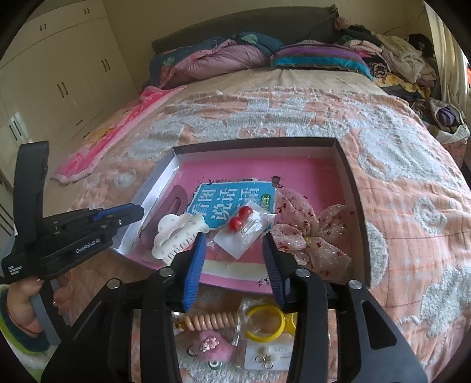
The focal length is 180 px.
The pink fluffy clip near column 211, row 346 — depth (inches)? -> 4.5 in.
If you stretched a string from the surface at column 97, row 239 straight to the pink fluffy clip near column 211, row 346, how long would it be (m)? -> 0.133 m.
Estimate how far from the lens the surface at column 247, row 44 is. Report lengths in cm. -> 89.9 cm.
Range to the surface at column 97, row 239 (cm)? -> 11.5 cm.
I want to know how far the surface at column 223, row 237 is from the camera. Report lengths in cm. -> 20.2 cm.
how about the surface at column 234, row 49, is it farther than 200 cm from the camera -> Nope.
